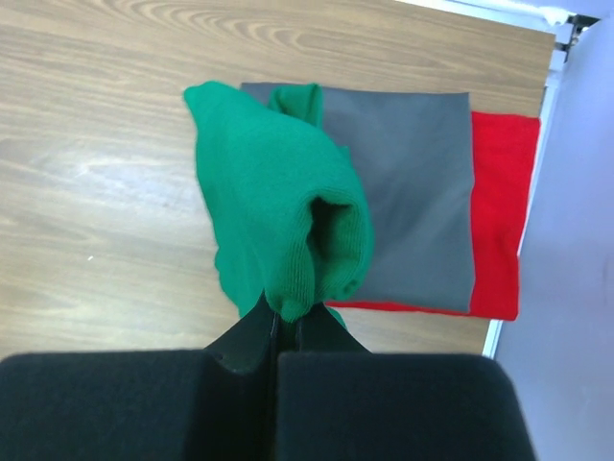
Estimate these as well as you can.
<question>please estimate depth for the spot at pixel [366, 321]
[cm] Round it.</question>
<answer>39</answer>
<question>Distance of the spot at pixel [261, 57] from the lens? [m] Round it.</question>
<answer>0.38</answer>
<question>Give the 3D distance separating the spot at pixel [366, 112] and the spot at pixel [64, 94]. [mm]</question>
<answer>310</answer>
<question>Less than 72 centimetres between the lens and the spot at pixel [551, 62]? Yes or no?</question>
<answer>Yes</answer>
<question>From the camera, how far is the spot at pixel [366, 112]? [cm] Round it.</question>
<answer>35</answer>
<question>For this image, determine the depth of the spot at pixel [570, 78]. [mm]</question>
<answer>402</answer>
